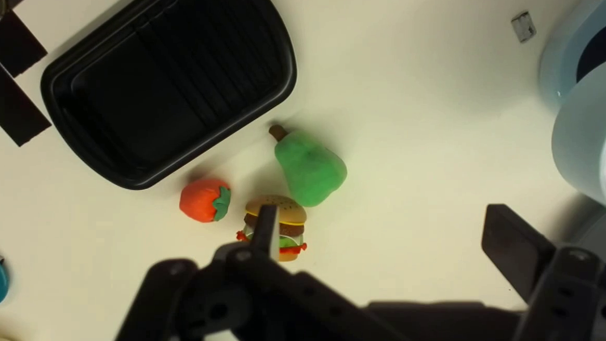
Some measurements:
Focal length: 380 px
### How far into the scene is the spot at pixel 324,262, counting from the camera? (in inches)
about 19.3 inches

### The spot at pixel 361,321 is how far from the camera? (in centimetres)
about 8.1 centimetres

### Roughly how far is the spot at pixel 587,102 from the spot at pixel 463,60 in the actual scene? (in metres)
about 0.147 metres

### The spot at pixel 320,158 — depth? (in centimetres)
about 37.6 centimetres

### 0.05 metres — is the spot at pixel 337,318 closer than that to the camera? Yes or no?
no

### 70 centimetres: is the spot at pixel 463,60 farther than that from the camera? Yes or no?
no

